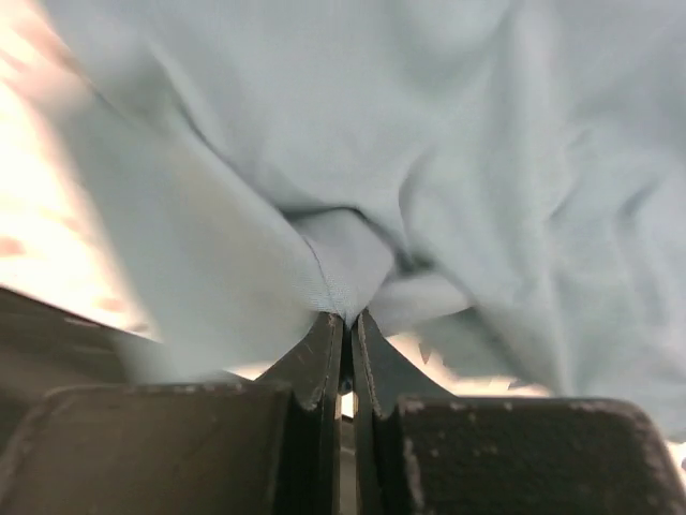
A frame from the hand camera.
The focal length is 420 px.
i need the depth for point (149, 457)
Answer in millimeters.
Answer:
31 mm
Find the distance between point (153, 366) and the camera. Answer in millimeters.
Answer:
278 mm
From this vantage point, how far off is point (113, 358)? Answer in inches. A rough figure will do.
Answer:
11 in
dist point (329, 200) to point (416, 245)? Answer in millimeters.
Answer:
45 mm
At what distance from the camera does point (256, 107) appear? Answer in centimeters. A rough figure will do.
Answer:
18 cm
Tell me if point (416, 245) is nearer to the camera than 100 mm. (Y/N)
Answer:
N
